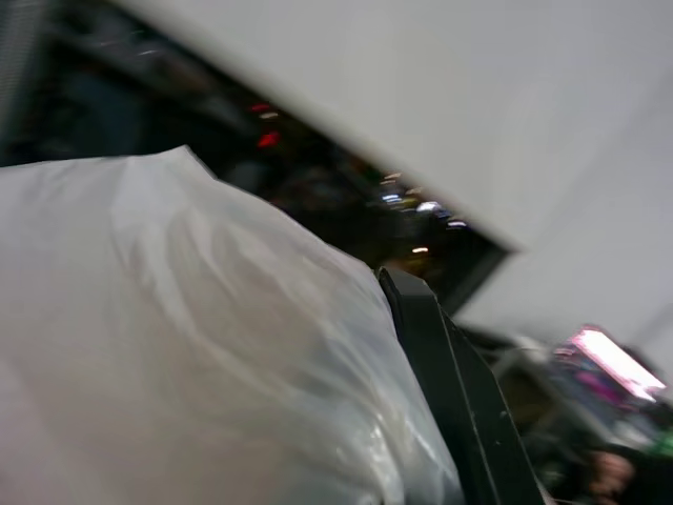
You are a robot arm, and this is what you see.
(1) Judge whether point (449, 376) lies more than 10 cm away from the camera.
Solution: No.
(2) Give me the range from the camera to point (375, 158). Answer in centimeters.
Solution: Approx. 96 cm.
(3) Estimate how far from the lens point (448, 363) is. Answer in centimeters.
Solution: Approx. 8 cm.
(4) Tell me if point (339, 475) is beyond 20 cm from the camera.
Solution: No.
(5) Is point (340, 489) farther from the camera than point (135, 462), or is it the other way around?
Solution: Point (135, 462).
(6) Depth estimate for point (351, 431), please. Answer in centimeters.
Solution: Approx. 8 cm.
